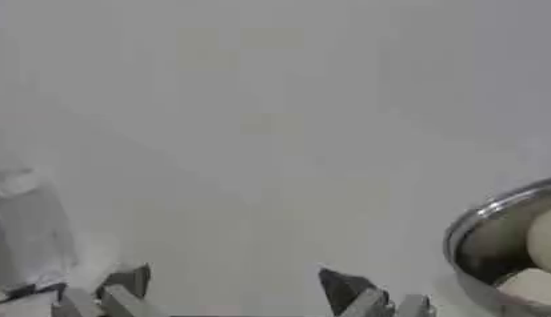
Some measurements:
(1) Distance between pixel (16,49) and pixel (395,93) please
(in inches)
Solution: 24.4in
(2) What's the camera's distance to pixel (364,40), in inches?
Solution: 25.5in
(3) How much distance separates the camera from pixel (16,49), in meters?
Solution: 0.703m
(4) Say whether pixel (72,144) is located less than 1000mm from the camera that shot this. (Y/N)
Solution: Y
